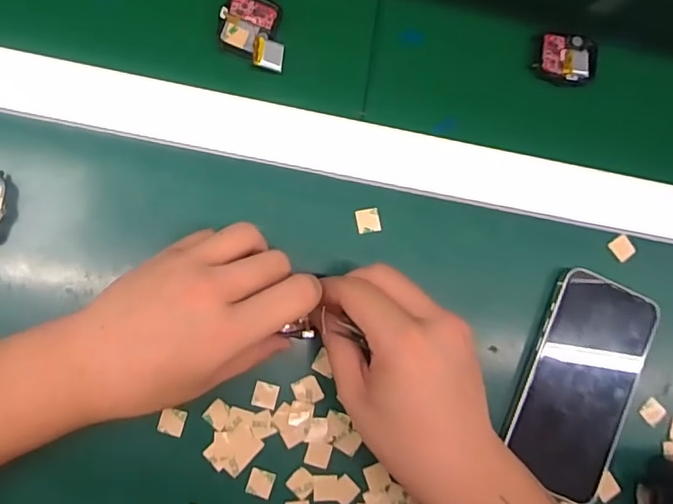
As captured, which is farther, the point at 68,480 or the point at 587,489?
the point at 587,489

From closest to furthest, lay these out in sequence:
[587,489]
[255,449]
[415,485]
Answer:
[415,485]
[255,449]
[587,489]

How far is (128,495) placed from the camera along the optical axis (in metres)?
0.309

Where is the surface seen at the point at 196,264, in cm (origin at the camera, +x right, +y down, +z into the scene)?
(-7.4, 0.6, 26.5)

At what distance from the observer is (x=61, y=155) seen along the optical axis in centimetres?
58.7

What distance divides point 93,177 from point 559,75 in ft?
1.700

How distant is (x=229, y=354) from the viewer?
10.27 inches

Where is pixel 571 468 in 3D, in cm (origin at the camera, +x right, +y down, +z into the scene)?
(15.1, 14.4, 38.2)

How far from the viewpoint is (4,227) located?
29.5 centimetres

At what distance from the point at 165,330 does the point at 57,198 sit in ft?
1.459

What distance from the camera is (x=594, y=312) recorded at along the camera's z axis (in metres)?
0.388

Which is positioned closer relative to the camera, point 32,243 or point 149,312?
point 149,312

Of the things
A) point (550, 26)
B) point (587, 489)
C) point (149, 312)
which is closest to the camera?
point (149, 312)

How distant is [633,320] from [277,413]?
250mm

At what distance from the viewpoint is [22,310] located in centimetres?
32.8

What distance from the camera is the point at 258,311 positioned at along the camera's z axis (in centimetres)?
26.4

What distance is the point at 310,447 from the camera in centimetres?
34.0

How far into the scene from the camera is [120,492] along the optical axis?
307 mm

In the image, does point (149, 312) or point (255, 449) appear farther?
point (255, 449)

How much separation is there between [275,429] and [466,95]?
0.386m

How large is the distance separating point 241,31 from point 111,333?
0.722 feet

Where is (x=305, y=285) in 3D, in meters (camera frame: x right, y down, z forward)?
(-0.018, 0.018, 0.274)

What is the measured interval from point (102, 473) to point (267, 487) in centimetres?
10.3
